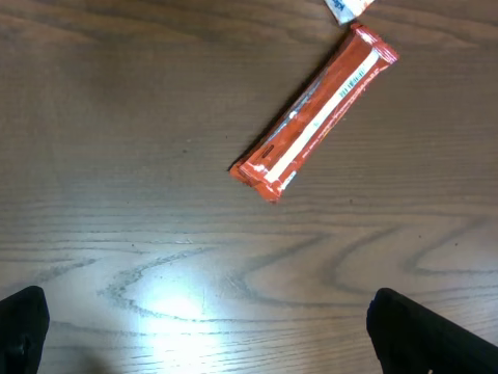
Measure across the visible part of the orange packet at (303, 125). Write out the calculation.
Actual span ~ 17.0 cm
Opposite edges: (252, 186), (378, 38)
Span in the image = sqrt((378 - 252)**2 + (186 - 38)**2) = 194 px
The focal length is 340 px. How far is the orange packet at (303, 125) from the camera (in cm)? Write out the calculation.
Distance = focal length * actual span / span in the image = 340 * 17.0 / 194 = 29.8 cm
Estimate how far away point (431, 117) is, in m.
0.347
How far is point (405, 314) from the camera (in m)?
0.079
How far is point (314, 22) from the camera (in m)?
0.308
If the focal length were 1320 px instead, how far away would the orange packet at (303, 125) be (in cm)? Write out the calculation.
Distance = focal length * actual span / span in the image = 1320 * 17.0 / 194 = 115.7 cm
